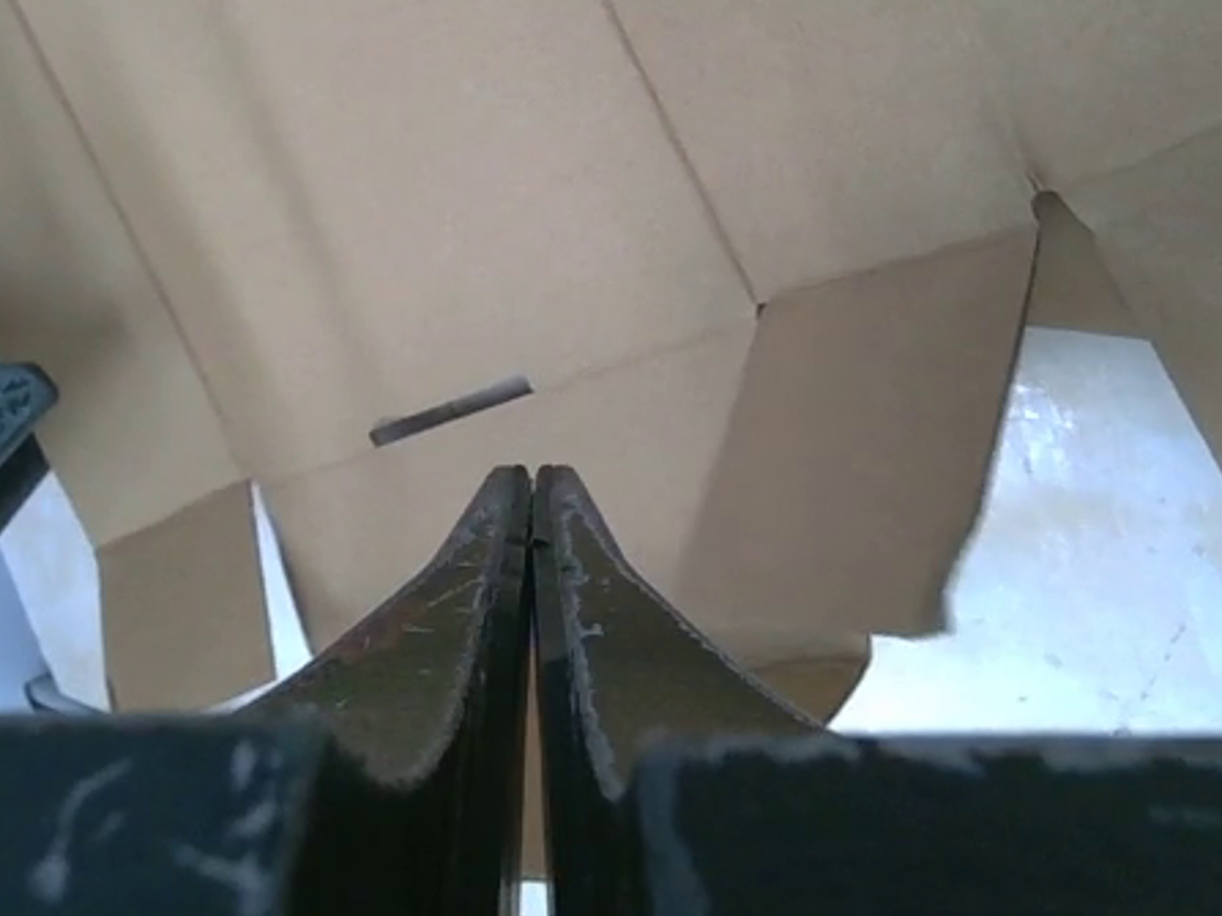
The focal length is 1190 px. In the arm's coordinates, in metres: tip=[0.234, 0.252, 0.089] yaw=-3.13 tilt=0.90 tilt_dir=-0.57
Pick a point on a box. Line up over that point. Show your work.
Box: at (611, 31)
Going straight down, the gripper lands at: (850, 334)
Gap right in the image ≈ -0.052 m
Gap up in the image ≈ 0.043 m
Image right, in the arm's axes = (cos(yaw), sin(yaw)) = (cos(-3.13), sin(-3.13)) = (-1.000, -0.012)
Image up, in the arm's axes = (-sin(yaw), cos(yaw)) = (0.012, -1.000)
Move = gap right * image right + gap up * image up = -0.052 * (-1.000, -0.012) + 0.043 * (0.012, -1.000) = (0.053, -0.042) m
Target = tip + move = (0.234, 0.252) + (0.053, -0.042) = (0.287, 0.210) m
Length of the move = sqrt(0.053^2 + (-0.042)^2) = 0.068 m
Lined up already (within 0.02 m)? 0.068 >= 0.02, so no
